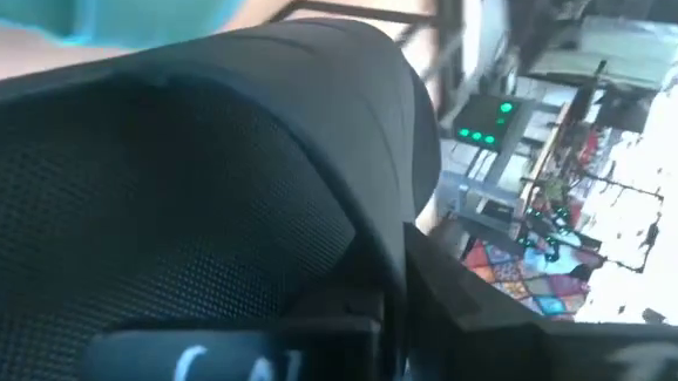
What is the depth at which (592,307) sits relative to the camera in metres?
3.539

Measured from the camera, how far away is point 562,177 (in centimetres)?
376.4

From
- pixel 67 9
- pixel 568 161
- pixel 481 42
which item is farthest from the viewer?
pixel 568 161

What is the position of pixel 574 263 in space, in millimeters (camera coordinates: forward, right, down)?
(3623, 2245, 695)

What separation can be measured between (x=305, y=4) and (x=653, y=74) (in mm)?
4738

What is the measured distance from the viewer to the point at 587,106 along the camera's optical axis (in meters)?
3.776

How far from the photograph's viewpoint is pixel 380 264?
0.257ft

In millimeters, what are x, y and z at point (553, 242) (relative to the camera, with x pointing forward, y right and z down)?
(3680, 2073, 500)

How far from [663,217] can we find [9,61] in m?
4.600

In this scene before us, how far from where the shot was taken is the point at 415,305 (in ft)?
0.254

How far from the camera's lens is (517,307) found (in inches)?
2.47

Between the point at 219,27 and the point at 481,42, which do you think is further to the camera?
the point at 481,42

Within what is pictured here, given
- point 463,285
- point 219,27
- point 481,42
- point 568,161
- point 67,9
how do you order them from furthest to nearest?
point 568,161
point 481,42
point 219,27
point 67,9
point 463,285

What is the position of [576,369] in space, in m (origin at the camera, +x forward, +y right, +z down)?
(0.037, 0.023, 0.018)

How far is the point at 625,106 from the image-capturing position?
374.3 cm

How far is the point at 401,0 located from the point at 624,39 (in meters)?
4.662

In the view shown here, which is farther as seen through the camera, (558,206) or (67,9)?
(558,206)

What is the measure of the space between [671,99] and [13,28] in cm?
494.6

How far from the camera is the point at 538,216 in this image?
3.706m

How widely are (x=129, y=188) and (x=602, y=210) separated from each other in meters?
4.416

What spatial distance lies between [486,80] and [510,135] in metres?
0.709

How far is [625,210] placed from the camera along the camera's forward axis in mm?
3592

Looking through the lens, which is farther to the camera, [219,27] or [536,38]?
[536,38]
